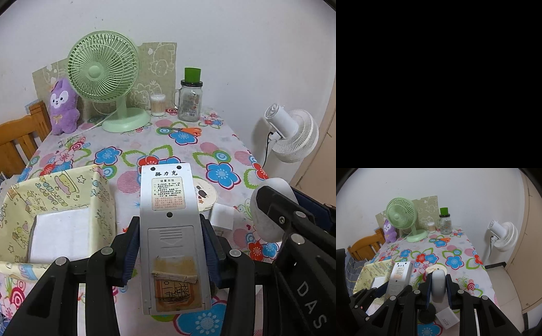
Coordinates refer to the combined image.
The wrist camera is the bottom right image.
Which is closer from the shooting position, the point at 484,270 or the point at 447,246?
the point at 484,270

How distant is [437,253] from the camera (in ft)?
1.313

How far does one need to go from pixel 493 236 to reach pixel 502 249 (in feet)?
0.446

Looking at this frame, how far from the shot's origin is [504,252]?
2.865ft

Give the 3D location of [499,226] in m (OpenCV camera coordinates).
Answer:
(0.481, -0.238, 0.454)

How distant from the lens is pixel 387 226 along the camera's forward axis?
531mm

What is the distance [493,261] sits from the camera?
3.270ft

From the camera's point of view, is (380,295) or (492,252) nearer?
(380,295)

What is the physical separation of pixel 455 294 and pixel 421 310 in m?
0.177

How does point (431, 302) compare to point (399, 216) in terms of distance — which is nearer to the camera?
point (431, 302)

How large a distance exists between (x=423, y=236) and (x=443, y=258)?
27.1 centimetres

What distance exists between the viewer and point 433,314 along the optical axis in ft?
0.620

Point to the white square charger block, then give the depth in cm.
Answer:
[447,319], 16.0 cm

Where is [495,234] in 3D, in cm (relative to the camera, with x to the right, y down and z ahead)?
(47.4, -17.9, 51.2)

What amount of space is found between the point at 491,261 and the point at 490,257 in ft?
0.349

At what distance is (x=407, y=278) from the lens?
0.473 feet

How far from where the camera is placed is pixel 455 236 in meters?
0.512

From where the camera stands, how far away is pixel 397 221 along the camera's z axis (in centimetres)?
39.0
